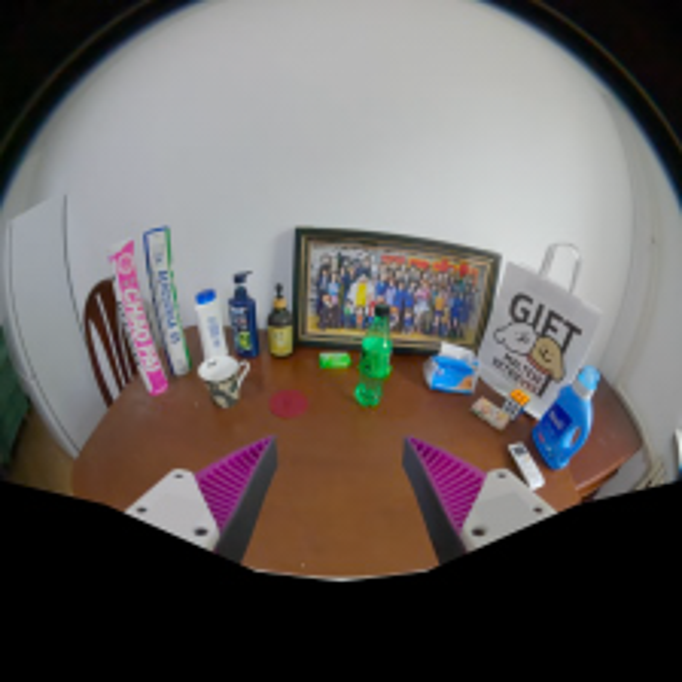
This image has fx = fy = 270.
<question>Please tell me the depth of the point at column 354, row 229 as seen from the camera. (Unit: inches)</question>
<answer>Close to 26.5 inches.</answer>
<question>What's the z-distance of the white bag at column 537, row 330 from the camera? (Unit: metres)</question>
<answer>0.548 metres, roughly.</answer>
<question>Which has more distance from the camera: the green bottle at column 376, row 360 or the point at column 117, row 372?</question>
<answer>The point at column 117, row 372 is deeper.</answer>
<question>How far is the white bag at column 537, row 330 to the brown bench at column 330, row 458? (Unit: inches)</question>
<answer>Roughly 23.1 inches in a straight line.</answer>
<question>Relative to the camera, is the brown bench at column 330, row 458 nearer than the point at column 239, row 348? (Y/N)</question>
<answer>Y</answer>
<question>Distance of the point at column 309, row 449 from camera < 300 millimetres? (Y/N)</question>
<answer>N</answer>
